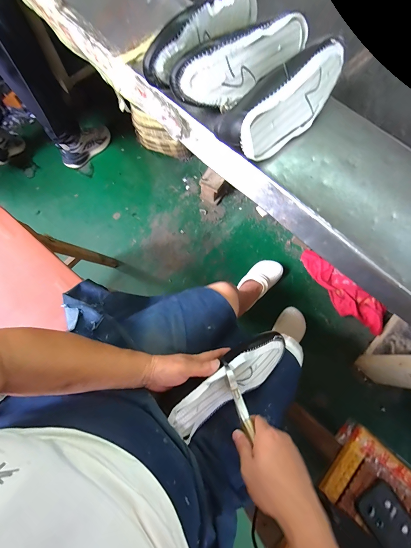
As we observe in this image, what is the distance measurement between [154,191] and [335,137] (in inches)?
37.33

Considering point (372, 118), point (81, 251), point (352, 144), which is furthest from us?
point (81, 251)

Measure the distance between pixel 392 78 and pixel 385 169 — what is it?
29.0 cm

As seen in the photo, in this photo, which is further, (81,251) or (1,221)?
(81,251)

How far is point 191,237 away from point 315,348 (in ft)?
2.346

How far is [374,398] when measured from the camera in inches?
40.11

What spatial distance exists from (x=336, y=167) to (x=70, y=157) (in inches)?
50.20

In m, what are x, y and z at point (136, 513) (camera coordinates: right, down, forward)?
(-0.068, 0.235, 0.249)

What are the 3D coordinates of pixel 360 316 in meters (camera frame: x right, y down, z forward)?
(0.635, 0.175, 1.038)

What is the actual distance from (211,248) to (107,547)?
1009mm

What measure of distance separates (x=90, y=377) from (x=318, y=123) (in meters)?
0.573

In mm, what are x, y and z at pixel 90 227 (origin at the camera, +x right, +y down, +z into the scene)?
(-547, -223, 1205)

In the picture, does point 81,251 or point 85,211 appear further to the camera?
point 85,211

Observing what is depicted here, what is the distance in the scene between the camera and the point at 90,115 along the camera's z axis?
1257 mm

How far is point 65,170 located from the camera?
1.283 metres

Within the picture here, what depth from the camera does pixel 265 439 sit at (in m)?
0.328

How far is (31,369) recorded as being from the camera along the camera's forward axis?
0.315 metres

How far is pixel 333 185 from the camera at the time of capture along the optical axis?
1.377 feet

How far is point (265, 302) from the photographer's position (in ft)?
3.742

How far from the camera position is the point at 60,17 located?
57.0 centimetres

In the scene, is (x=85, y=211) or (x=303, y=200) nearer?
(x=303, y=200)

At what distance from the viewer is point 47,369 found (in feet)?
1.081

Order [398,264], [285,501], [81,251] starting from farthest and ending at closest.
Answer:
1. [81,251]
2. [398,264]
3. [285,501]
